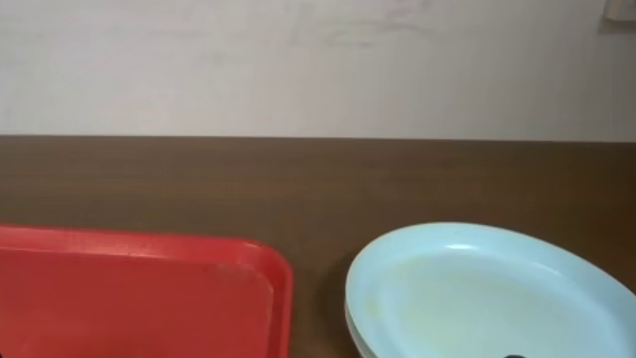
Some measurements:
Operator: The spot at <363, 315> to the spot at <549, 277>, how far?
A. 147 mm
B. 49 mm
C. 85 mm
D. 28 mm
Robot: A.
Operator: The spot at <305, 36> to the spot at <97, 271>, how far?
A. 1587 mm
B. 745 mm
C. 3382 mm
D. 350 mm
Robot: D.
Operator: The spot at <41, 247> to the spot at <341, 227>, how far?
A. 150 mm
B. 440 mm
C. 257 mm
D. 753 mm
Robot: C.
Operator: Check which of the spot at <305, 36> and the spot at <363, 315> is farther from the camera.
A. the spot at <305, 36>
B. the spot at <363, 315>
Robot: A.
